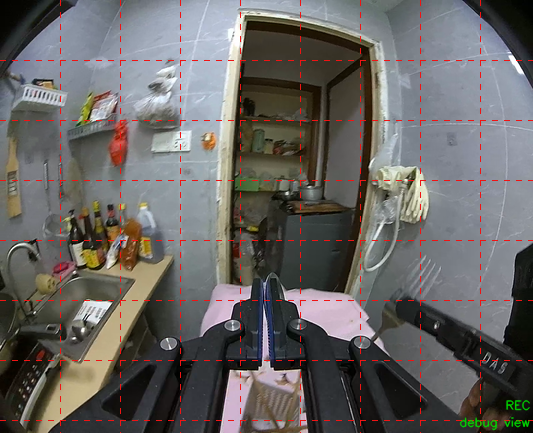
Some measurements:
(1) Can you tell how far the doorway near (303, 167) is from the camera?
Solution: The depth is 212.6 cm.
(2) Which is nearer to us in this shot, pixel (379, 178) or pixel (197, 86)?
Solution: Going with pixel (197, 86).
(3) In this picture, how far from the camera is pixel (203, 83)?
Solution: About 65.4 cm from the camera.
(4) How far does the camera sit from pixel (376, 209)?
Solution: I'd say 80.4 cm.
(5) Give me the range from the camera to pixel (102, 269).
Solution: Pixel (102, 269) sits about 66.6 cm away.
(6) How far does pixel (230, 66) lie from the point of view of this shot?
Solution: Its depth is about 64.5 cm.
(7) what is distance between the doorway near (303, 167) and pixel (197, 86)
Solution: The distance is about 164.0 cm.
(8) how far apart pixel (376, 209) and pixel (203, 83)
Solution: Close to 91.1 cm.
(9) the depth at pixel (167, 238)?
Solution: 84.9 cm.
